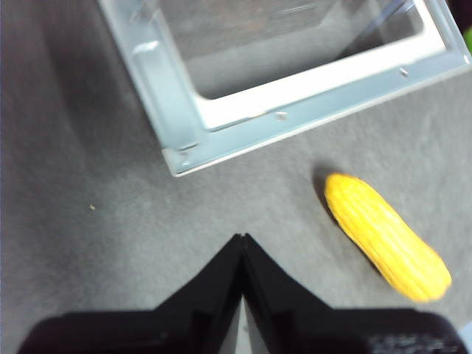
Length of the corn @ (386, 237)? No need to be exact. 13 cm
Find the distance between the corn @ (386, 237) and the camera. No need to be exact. 26 cm
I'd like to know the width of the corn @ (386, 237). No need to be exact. 4 cm
